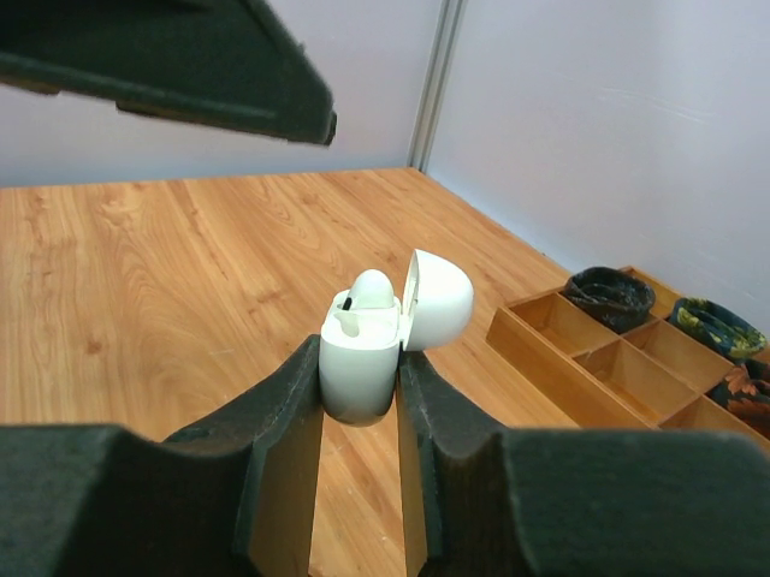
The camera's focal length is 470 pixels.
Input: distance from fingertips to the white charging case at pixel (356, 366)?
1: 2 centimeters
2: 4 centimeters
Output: 2
